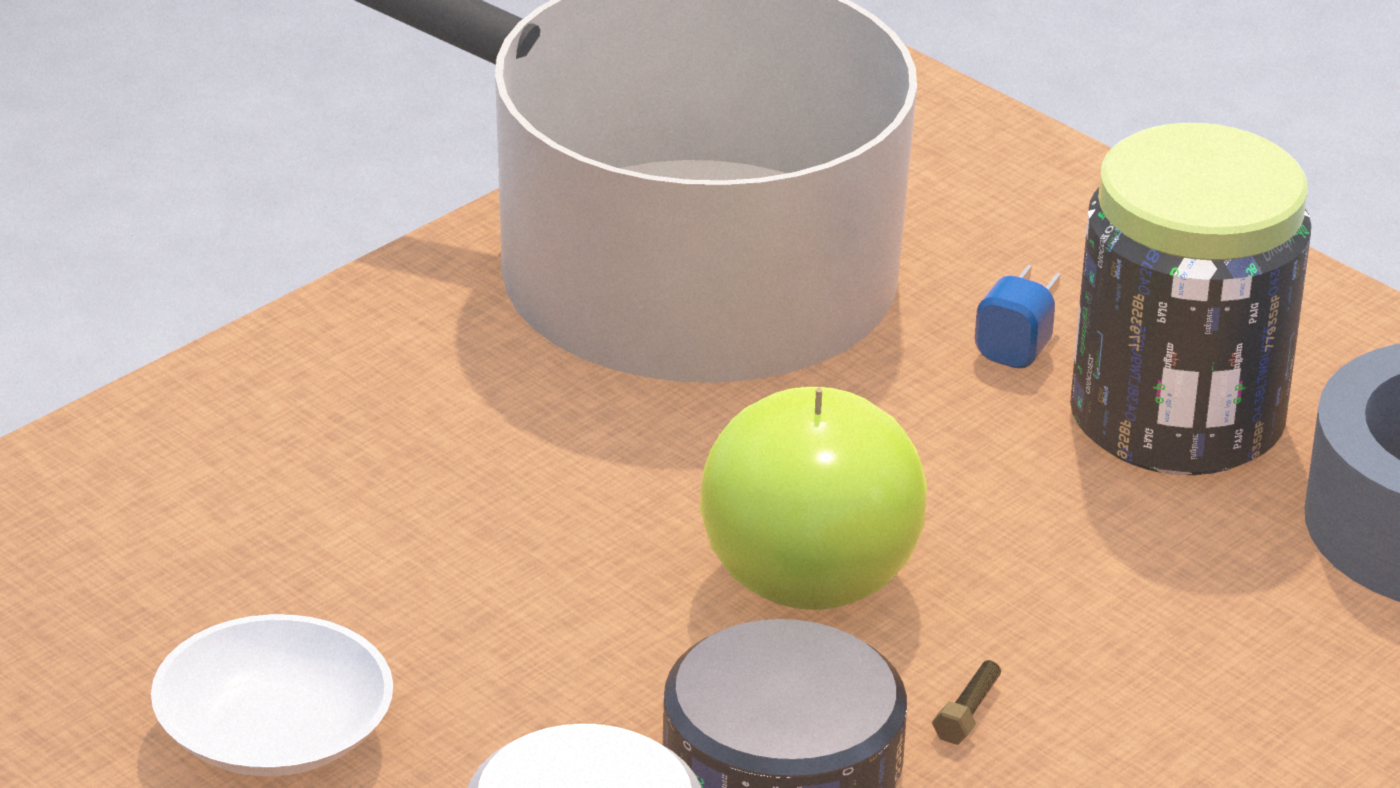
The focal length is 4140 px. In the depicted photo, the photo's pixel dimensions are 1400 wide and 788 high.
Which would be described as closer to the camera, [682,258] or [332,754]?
[332,754]

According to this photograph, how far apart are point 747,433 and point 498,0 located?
7.503ft

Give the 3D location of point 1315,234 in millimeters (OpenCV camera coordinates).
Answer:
(516, -134, 3466)

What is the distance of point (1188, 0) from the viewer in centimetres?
378.5

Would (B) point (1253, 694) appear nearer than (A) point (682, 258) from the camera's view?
Yes

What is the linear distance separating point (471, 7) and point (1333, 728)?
0.475 metres

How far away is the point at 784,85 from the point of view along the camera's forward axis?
5.754ft

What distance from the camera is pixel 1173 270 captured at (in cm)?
155.2

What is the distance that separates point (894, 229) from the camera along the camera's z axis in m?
1.673

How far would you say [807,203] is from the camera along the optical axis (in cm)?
161.4

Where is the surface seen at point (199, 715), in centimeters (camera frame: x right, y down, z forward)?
(-17.7, 11.4, 146.7)

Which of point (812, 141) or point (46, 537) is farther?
point (812, 141)

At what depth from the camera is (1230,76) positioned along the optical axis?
3675mm

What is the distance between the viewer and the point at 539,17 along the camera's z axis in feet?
5.584

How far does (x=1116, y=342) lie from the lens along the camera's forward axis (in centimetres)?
158.3

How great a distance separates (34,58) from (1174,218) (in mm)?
2246

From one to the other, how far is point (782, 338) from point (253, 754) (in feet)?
1.019
